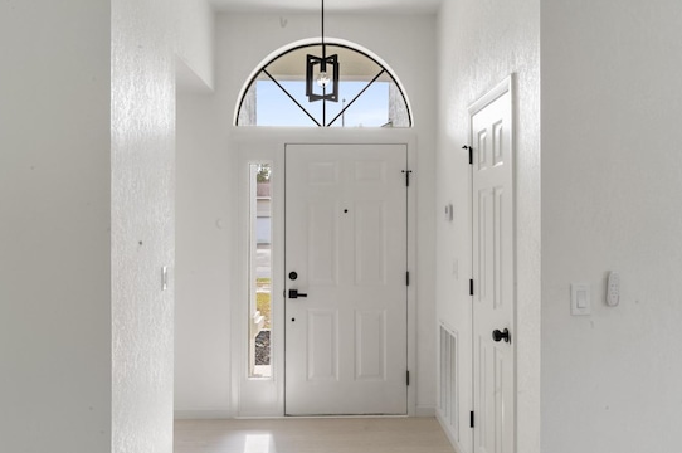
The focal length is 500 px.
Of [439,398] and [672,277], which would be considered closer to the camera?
[672,277]

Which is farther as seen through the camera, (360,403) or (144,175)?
(360,403)

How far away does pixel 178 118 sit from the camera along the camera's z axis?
3642mm

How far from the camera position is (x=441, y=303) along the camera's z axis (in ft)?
11.5

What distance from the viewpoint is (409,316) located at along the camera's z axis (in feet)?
12.1

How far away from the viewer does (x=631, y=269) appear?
1.79 metres

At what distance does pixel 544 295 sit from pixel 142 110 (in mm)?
1847

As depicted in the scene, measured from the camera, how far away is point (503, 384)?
220cm

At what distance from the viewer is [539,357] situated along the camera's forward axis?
1786 millimetres

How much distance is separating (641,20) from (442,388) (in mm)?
2566

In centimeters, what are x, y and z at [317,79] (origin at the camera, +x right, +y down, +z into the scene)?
(-14, -90, 306)

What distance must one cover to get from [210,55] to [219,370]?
228 cm

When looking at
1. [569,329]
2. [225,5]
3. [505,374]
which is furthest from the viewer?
[225,5]

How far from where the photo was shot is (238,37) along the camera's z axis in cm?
370

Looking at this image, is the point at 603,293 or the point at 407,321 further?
the point at 407,321

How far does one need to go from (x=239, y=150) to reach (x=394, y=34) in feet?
4.74

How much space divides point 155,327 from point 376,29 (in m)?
2.65

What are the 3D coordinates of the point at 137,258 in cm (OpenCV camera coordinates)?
(-89, 14, 215)

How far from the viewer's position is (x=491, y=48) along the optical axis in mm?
2411

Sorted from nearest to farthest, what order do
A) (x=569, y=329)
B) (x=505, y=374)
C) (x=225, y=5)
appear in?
(x=569, y=329), (x=505, y=374), (x=225, y=5)

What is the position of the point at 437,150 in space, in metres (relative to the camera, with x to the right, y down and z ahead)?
(0.70, -0.56, 3.64)

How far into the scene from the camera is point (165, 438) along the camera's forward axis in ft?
8.41

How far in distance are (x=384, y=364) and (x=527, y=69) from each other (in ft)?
8.00
